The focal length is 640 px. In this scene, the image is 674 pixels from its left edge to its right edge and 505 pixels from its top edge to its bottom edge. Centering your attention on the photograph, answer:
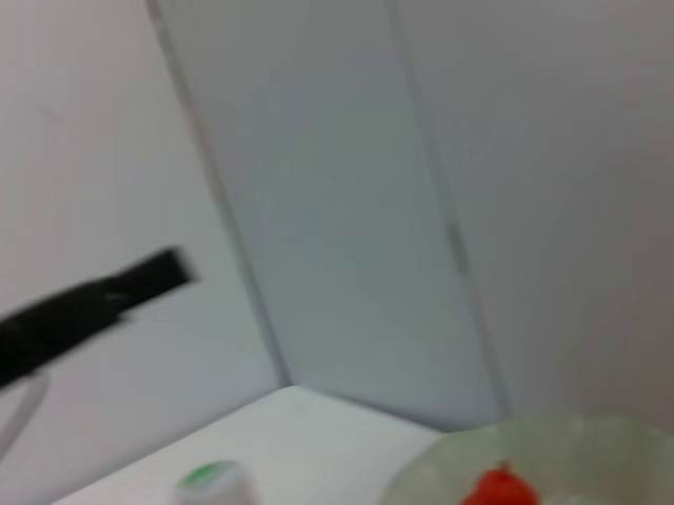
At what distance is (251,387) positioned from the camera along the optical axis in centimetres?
88.0

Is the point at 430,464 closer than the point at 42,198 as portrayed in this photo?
Yes

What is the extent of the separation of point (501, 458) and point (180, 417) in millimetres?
477

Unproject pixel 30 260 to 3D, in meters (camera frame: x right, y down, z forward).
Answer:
(-0.356, 0.007, 0.730)

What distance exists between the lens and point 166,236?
817 millimetres

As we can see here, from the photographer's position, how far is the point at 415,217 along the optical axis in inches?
21.70

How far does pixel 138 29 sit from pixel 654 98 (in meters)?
0.640

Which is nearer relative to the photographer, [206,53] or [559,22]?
[559,22]

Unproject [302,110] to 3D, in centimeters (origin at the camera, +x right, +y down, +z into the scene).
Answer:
(-4.0, -14.0, 62.2)

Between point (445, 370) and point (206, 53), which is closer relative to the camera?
point (445, 370)

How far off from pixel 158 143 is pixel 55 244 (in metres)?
0.176

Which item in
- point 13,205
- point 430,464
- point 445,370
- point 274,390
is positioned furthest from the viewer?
point 274,390

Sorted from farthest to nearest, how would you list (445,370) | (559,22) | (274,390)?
(274,390) > (445,370) > (559,22)

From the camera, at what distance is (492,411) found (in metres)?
0.565

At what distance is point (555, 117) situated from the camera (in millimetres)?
414

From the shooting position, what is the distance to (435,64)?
1.557 feet

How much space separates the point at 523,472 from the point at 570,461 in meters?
0.035

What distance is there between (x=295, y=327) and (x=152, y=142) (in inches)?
11.63

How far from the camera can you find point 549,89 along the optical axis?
41.0cm

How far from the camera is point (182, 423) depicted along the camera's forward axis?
2.710 feet

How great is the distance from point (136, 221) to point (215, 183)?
10.8cm

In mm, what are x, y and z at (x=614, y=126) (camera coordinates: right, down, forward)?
(162, -76, 386)

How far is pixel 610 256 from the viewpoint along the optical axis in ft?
1.380
